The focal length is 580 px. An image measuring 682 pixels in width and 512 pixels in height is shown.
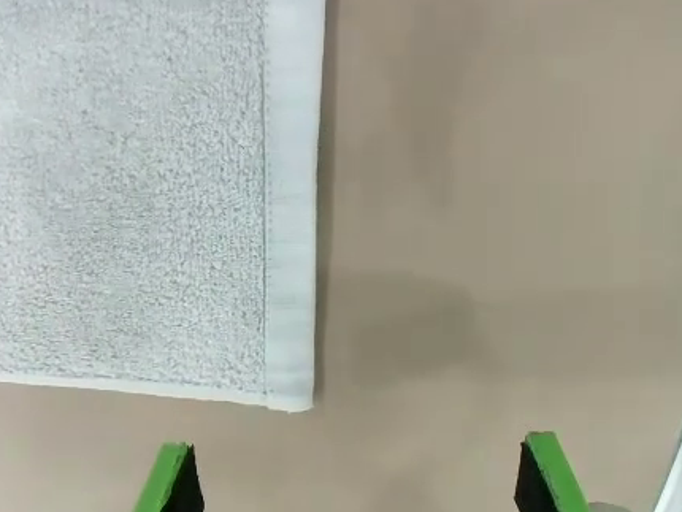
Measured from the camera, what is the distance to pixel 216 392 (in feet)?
0.66

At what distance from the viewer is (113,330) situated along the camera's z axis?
0.634 feet

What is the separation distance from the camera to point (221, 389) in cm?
19.9

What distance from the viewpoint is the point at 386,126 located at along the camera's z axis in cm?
16.7

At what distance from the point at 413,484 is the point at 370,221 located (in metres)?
0.11

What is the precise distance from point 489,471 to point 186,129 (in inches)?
6.52

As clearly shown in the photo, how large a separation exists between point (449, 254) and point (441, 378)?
45 millimetres

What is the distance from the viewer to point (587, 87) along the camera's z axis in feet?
0.53

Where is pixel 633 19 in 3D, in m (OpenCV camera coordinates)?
(0.089, -0.075, 0.152)

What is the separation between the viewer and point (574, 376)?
0.631ft

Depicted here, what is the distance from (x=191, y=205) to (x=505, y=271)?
0.336 feet

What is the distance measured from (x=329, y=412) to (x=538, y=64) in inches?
5.38

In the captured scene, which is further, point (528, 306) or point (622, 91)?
point (528, 306)

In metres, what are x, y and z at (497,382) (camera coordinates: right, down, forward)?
(0.055, 0.044, 0.194)

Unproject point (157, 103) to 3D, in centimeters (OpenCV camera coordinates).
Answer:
(-5.6, -4.7, 16.7)

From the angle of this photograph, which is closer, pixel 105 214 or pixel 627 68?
pixel 627 68

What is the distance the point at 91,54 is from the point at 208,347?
106 millimetres

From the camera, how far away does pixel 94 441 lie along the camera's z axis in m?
0.21

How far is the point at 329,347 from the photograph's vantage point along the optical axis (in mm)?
192

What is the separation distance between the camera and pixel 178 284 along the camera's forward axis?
0.19 metres
